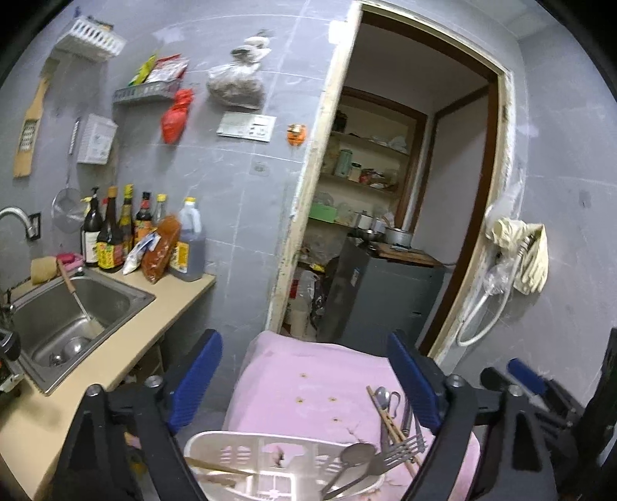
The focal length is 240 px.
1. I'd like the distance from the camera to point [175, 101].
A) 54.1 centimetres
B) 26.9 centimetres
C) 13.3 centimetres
A) 54.1 centimetres
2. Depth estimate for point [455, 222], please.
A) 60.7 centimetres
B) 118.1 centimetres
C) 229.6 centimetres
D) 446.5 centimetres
B) 118.1 centimetres
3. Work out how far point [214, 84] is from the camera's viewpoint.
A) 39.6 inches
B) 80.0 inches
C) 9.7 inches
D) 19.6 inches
D) 19.6 inches
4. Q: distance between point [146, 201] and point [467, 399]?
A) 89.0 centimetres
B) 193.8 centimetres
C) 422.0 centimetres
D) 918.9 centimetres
A) 89.0 centimetres
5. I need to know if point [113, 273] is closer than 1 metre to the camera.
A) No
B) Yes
B) Yes
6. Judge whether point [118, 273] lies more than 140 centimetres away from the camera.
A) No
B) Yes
A) No
